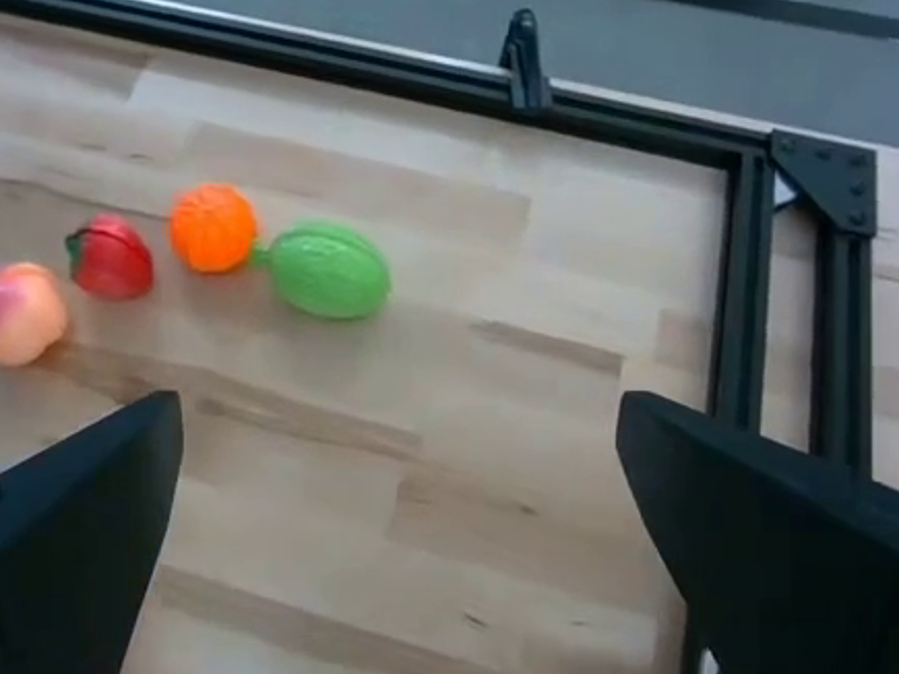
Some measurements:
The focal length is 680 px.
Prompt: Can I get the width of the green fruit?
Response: roughly 2.6 in

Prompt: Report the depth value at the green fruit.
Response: roughly 14.3 in

